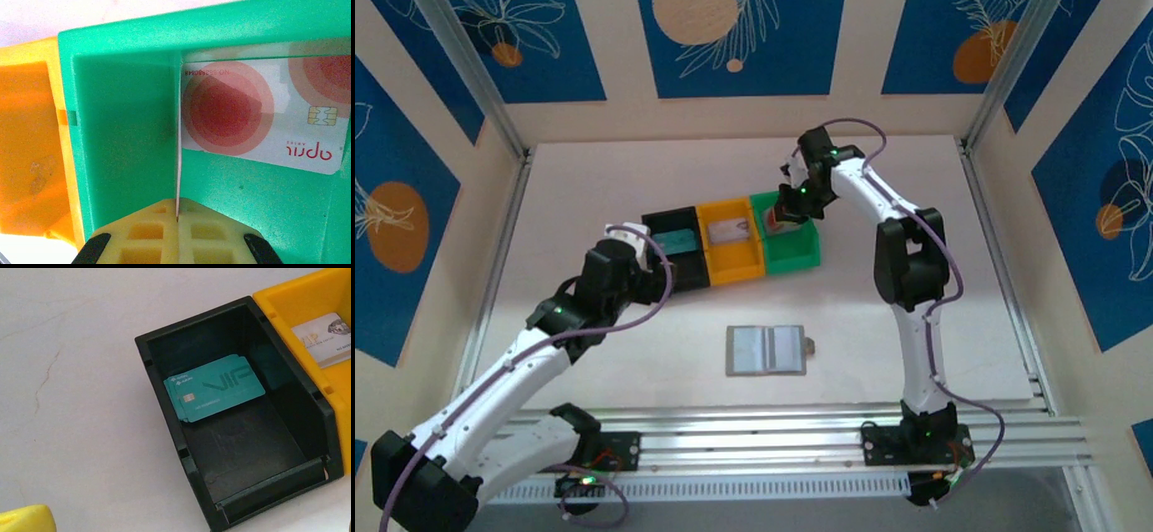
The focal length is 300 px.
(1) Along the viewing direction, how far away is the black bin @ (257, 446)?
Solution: I'd estimate 28.4 centimeters.
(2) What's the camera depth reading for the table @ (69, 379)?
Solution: Around 36.8 centimeters.
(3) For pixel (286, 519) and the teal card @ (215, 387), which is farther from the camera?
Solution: I'd go with the teal card @ (215, 387).
